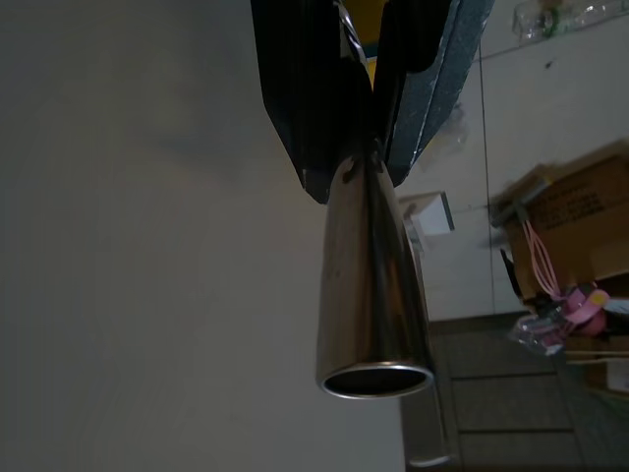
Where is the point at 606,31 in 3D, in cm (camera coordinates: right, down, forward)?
(61.9, -45.6, 82.8)

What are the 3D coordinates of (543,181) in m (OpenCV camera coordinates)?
(0.644, -0.183, 1.097)

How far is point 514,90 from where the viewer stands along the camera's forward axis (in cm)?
93.1

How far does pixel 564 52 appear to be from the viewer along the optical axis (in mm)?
861

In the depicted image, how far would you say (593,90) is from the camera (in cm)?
92.5

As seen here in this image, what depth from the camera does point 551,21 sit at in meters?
0.796

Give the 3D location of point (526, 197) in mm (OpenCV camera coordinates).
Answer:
(615, -143, 1138)

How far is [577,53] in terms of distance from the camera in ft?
2.828

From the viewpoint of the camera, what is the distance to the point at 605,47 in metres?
0.852

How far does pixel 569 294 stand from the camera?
104.2cm

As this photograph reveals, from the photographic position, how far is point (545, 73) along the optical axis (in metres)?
0.896

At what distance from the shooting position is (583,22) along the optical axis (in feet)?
2.634

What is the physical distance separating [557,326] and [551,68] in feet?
2.394
